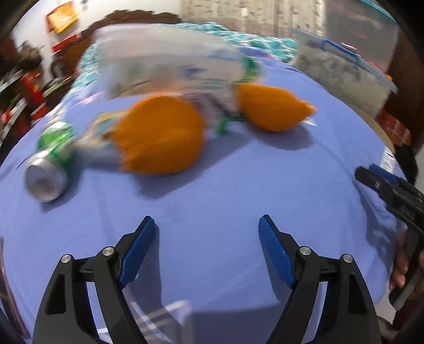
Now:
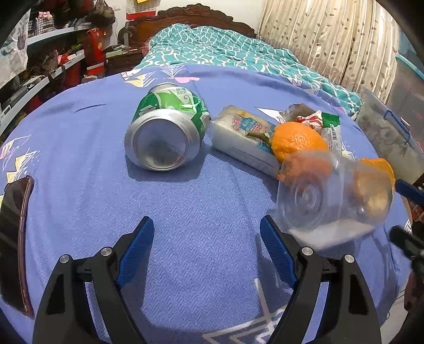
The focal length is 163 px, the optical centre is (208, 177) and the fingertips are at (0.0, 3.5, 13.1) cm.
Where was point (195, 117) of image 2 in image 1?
[55, 149]
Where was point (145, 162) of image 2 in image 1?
[42, 197]
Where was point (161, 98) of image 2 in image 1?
[41, 141]
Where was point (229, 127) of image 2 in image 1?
[86, 140]
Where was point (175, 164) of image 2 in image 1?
[55, 192]
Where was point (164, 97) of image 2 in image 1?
[44, 138]
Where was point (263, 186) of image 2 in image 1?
[127, 182]
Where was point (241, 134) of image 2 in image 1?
[97, 141]
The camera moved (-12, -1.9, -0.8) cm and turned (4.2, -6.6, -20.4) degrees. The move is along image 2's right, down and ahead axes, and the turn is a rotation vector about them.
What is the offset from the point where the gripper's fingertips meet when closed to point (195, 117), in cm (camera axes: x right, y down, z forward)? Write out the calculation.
Match in image 1: (55, 149)
Lens distortion: too large to triangulate
Estimated depth ≈ 14.4 cm
Right of the camera ≈ -1.2 cm
Down from the camera ≈ -5.6 cm
Offset = (right, down, depth) - fingertips = (-1.2, -5.6, 14.4) - (0.0, 3.5, 13.1) = (-1.2, -9.1, 1.3) cm
Would the fingertips close on that exact spot? no
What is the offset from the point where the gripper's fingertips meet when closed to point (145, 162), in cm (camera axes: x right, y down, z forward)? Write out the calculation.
Match in image 1: (42, 197)
Lens distortion: too large to triangulate
Estimated depth ≈ 14.0 cm
Right of the camera ≈ -5.7 cm
Down from the camera ≈ -1.4 cm
Offset = (right, down, depth) - fingertips = (-5.7, -1.4, 14.0) - (0.0, 3.5, 13.1) = (-5.7, -4.9, 0.9) cm
Would the fingertips close on that exact spot? no
